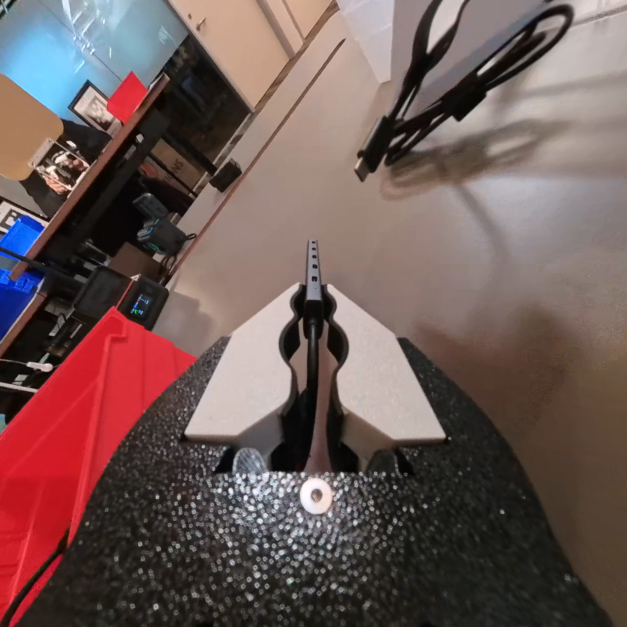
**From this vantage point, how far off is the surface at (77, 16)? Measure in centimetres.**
242.6 cm

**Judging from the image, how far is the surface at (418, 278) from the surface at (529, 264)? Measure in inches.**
2.3 in

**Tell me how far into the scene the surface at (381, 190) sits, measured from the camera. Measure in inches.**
9.4 in

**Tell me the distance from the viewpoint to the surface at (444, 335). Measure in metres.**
0.151 m

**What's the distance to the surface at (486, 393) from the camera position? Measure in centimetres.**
12.8 cm

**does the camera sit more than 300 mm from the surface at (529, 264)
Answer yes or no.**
no

